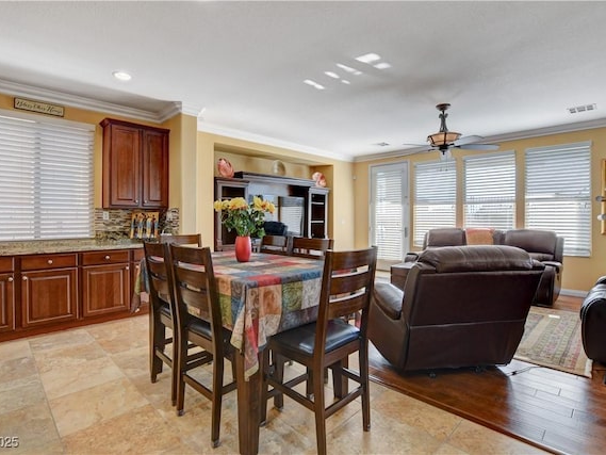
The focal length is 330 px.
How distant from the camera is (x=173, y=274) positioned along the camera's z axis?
6.41 feet

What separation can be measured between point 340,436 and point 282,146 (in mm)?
5212

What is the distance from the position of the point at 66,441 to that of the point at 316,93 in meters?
3.72

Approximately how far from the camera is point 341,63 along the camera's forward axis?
3.12 metres

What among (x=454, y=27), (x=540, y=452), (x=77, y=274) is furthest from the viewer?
(x=77, y=274)

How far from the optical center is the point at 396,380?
2.46 m

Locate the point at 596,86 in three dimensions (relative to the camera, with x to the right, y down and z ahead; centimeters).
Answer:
(323, -155, 371)

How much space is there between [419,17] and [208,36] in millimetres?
1604

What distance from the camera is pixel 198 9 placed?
2.29 metres

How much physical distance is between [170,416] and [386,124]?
15.3ft

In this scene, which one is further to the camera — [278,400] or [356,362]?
[356,362]

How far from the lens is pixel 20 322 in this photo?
322 centimetres

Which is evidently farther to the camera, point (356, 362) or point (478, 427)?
point (356, 362)

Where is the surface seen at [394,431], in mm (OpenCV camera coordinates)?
(514, 1144, 1881)

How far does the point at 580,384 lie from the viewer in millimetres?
2406

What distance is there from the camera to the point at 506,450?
173cm

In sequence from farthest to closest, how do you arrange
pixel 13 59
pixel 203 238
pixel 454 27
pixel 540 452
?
pixel 203 238, pixel 13 59, pixel 454 27, pixel 540 452

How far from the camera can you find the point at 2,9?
227 centimetres

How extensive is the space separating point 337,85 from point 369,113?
113cm

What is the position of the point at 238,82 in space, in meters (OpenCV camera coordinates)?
(-0.70, -1.55, 3.57)

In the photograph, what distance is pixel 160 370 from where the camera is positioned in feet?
8.07

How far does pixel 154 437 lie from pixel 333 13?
2.88 meters

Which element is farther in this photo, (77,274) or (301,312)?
(77,274)
